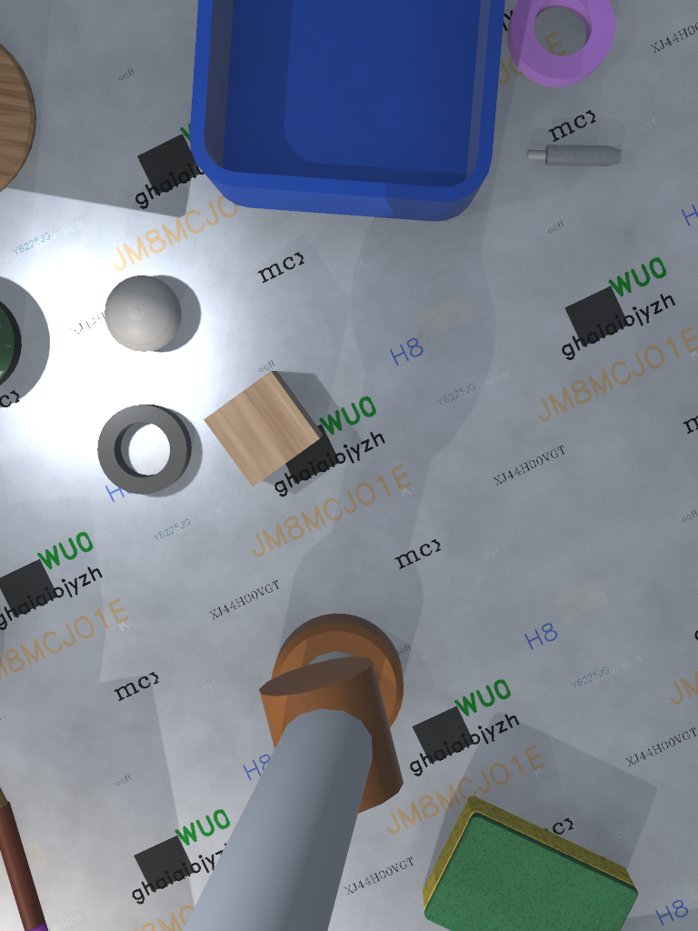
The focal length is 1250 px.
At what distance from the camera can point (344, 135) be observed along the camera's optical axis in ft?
2.332

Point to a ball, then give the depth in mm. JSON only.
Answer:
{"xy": [143, 313], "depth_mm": 681}

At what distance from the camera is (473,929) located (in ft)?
2.332

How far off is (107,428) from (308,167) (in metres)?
0.188

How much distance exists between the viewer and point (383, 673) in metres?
0.701

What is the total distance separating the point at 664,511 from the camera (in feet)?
2.382

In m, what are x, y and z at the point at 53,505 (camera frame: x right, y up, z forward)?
(-0.174, -0.023, 0.733)

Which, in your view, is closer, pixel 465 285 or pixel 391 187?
pixel 391 187

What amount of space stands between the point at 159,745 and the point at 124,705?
0.104ft

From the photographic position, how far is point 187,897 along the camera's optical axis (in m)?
0.749

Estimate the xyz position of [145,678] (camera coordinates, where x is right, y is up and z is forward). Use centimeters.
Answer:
(-12.1, -12.7, 73.9)

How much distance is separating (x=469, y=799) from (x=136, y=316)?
340mm

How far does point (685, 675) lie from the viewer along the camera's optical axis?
0.733 meters

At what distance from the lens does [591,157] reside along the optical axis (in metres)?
0.701

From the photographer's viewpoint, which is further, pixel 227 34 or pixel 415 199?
pixel 227 34

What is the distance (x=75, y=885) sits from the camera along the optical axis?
2.459ft

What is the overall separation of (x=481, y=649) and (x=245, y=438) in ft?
0.622
